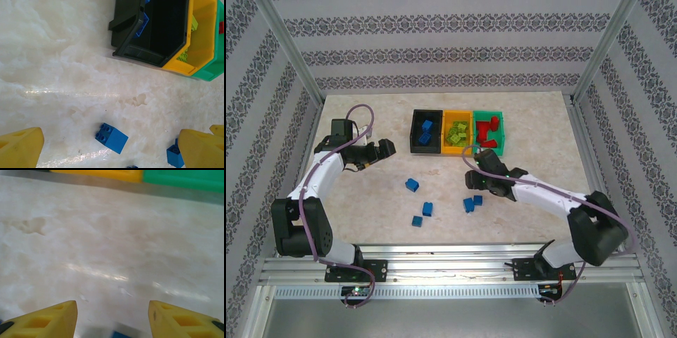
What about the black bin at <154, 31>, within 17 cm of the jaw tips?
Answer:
No
